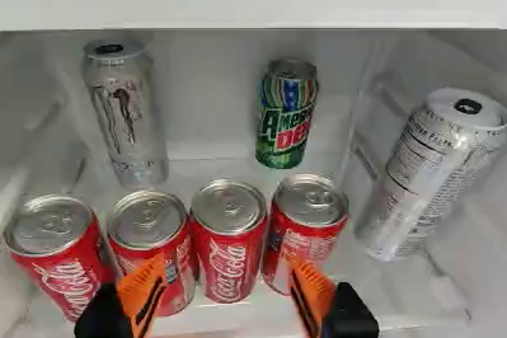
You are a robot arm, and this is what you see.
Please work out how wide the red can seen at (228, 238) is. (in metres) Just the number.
0.051
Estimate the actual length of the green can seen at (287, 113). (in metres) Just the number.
0.127
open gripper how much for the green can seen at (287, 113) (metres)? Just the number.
0.064
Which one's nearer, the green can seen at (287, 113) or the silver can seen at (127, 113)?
silver can
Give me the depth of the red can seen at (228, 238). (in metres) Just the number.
0.208
